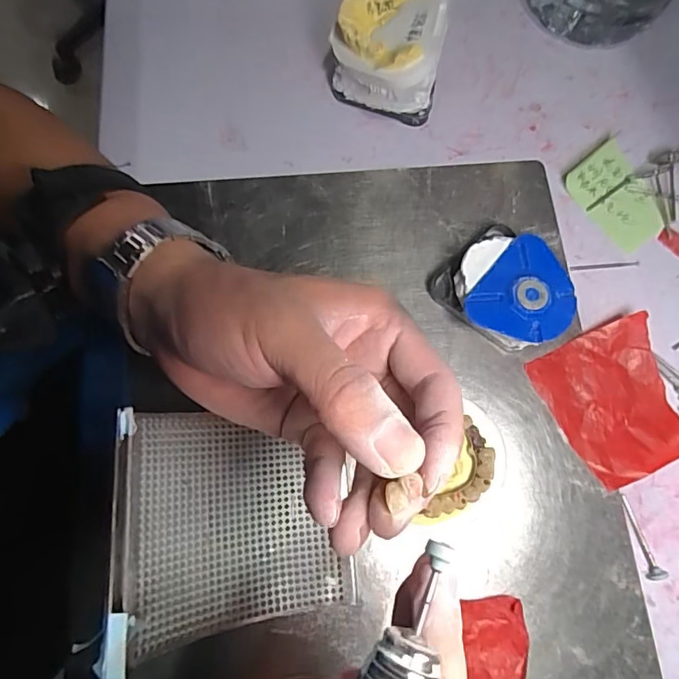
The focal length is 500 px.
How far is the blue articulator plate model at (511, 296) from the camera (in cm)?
29.4
